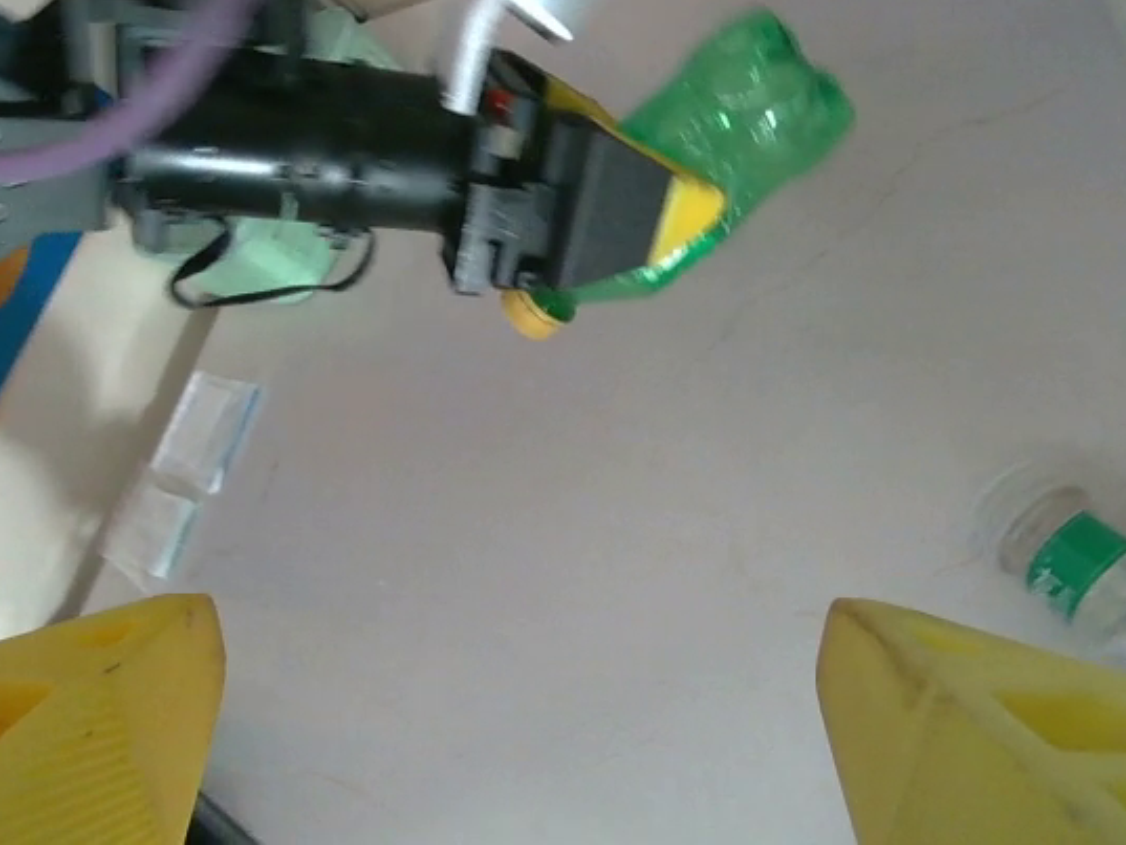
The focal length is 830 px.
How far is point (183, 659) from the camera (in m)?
0.084
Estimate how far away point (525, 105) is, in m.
0.271
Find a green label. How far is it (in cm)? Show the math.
Location: (1085, 546)
Opposite edges: (1045, 594), (1107, 526)
Span in the image = √((1107 − 1045)² + (594 − 526)²) = 92 px
Physical span ≈ 3.0 cm
Depth = focal length × physical span ÷ span in the image = 830 × 3.0 ÷ 92 = 27.1 cm
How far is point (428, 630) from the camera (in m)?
0.481
